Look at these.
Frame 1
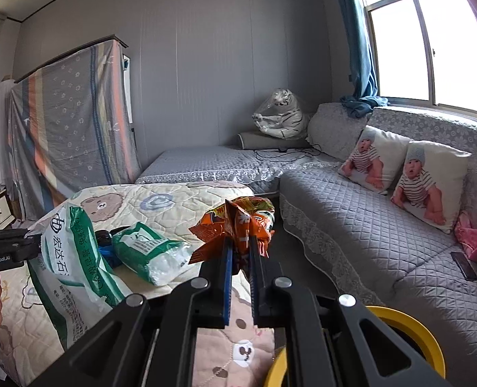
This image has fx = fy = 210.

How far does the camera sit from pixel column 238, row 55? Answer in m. approximately 1.85 m
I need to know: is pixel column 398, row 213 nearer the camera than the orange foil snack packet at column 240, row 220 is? no
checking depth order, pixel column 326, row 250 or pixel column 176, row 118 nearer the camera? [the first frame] pixel column 326, row 250
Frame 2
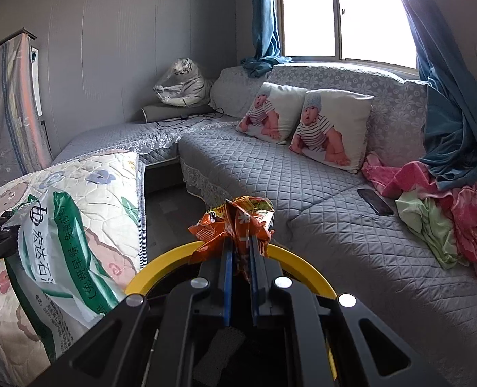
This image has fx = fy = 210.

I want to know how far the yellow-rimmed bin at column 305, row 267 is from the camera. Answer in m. approximately 0.26 m
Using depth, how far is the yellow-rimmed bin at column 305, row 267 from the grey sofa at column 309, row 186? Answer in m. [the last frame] approximately 0.45 m
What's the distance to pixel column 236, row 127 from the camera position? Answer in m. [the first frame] approximately 2.15 m
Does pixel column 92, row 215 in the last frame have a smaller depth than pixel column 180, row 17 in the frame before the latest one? yes
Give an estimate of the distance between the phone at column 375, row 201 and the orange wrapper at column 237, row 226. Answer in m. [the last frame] approximately 0.63 m
